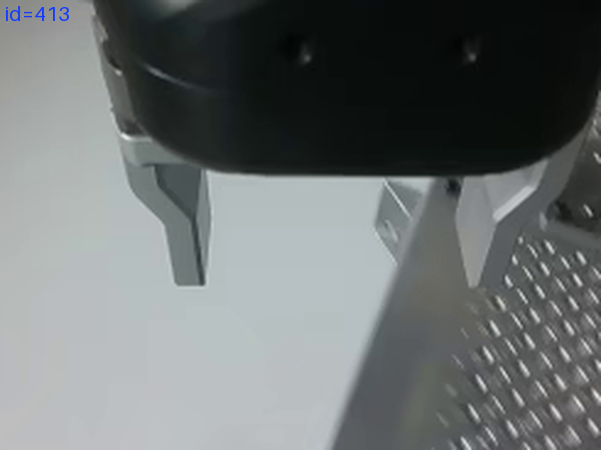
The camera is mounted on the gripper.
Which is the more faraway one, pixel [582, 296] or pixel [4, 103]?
Pixel [4, 103] lies farther out.
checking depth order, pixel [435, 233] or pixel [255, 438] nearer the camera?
The nearer one is pixel [255, 438].
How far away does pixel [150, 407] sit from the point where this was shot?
38.9 cm or so.
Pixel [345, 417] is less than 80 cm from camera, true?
yep
